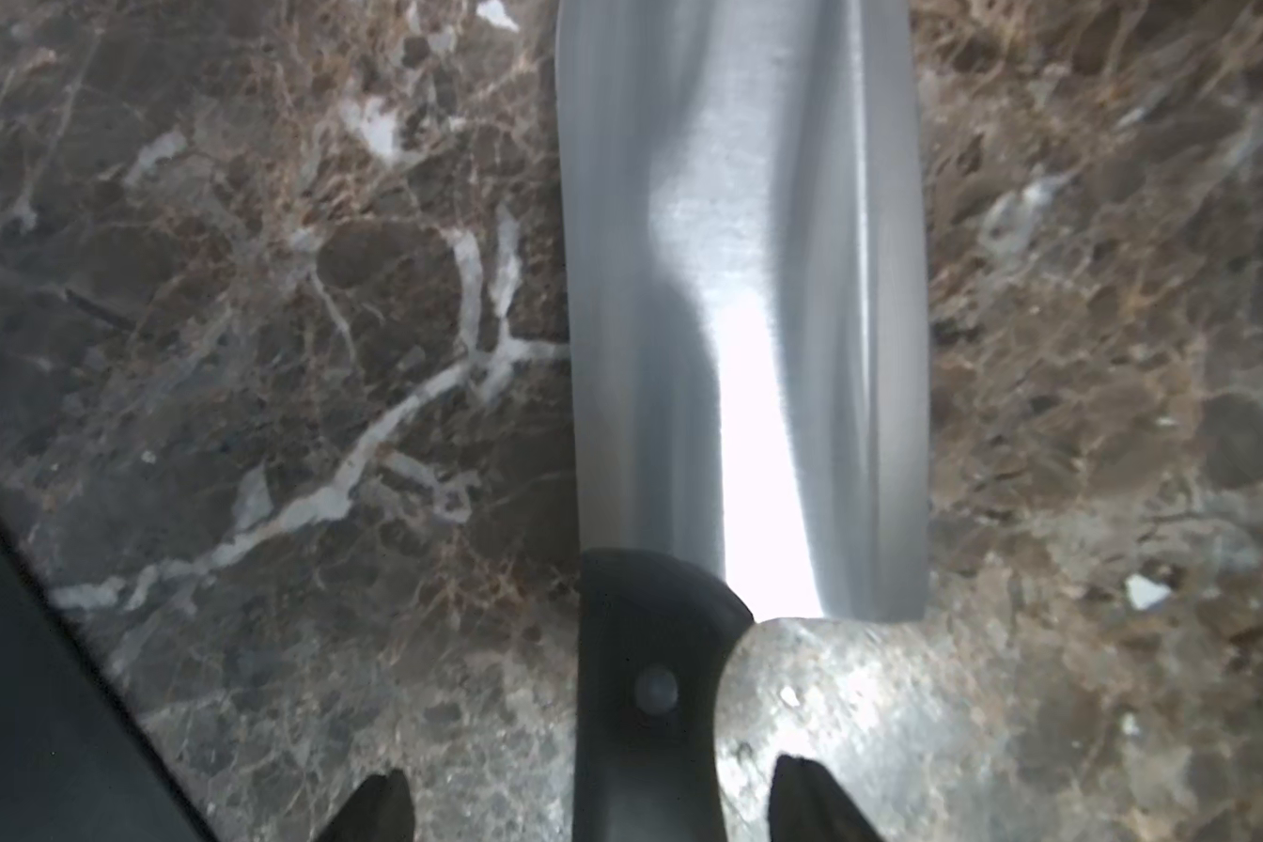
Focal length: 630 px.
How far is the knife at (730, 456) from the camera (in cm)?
12.1
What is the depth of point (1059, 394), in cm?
12.6
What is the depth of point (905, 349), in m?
0.119
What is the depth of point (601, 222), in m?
0.120
